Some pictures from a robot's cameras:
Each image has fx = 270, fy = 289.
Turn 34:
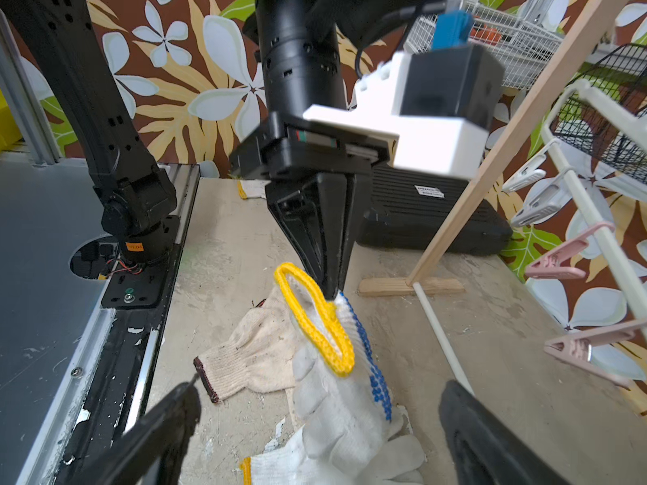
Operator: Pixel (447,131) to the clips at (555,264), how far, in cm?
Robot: Approximately 23.1 cm.
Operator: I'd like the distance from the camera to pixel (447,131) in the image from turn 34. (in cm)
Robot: Pixel (447,131) in the image from turn 34 sits about 10.7 cm away.
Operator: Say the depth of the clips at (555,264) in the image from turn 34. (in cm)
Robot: I'd say 25.7 cm.
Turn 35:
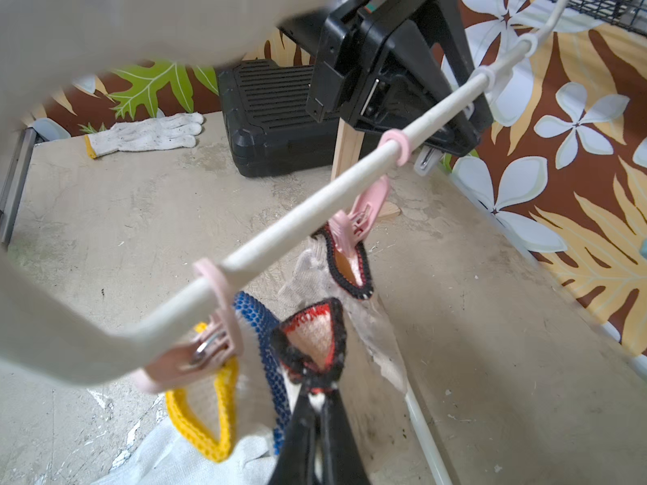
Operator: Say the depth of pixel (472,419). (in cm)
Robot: Its depth is about 29.9 cm.
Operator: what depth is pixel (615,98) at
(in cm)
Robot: Its depth is about 32.3 cm.
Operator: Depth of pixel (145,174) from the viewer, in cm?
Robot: Its depth is about 47.0 cm.
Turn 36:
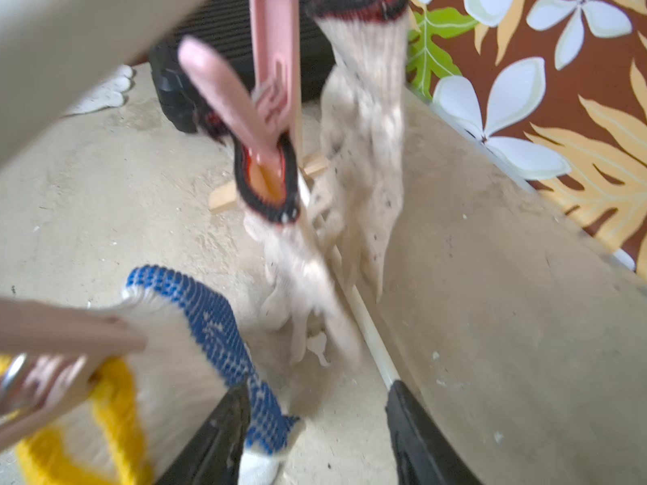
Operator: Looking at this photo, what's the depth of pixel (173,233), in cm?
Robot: About 31.8 cm.
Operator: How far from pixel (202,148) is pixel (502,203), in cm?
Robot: Estimated: 40.8 cm.
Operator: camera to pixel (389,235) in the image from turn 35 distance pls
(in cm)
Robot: Pixel (389,235) in the image from turn 35 sits about 43.3 cm away.
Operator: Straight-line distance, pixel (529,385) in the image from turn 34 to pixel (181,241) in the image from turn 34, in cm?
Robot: The distance is about 62.5 cm.
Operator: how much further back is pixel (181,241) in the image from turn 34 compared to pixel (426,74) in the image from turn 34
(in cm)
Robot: The gap is 38.5 cm.
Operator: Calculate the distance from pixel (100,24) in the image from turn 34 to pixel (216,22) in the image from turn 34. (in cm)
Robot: Looks like 20.1 cm.
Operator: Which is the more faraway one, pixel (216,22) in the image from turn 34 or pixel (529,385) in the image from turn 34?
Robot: It would be pixel (216,22) in the image from turn 34.
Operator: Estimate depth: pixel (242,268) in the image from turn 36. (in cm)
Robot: It's roughly 29.8 cm from the lens.
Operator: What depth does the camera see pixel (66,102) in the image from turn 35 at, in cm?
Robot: 50.8 cm from the camera.
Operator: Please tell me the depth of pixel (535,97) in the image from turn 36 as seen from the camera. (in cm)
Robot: 34.6 cm or so.
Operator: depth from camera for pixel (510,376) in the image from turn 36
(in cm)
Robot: Roughly 25.3 cm from the viewpoint.
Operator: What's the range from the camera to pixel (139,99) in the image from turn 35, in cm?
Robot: 55.7 cm, roughly.
